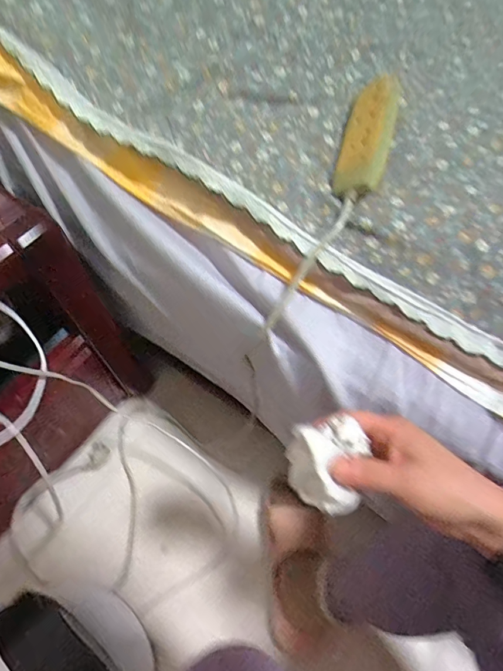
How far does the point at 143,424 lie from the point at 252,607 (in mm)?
412

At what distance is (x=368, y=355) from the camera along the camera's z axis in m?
0.44

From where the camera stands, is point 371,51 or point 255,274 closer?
point 255,274

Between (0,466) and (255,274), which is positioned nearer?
(255,274)

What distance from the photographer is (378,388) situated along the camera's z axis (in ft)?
1.41

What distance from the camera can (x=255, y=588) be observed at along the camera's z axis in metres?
0.70

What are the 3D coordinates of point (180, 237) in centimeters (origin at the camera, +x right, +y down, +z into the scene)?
(-9.0, -12.4, 49.6)

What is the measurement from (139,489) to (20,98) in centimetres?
69.4

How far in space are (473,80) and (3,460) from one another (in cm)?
89.9

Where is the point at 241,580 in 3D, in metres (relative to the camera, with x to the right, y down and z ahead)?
(-0.019, 0.443, 0.708)

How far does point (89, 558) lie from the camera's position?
723 mm

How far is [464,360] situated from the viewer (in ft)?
1.30

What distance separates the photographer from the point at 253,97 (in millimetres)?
474

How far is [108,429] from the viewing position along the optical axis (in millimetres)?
864

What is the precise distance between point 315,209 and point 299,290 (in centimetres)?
9.2

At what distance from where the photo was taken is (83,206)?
53.6 cm

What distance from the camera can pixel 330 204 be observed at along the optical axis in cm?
43.9

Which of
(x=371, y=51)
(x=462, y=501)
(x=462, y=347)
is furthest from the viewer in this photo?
(x=371, y=51)

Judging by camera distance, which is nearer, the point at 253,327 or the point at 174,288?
the point at 253,327

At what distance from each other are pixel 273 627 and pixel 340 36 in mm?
905

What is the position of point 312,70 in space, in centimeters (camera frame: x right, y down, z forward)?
(7.6, -33.1, 48.9)

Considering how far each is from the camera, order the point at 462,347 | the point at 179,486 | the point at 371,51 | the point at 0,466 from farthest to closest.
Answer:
1. the point at 179,486
2. the point at 0,466
3. the point at 371,51
4. the point at 462,347

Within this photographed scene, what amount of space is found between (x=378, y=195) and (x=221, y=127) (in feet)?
0.64
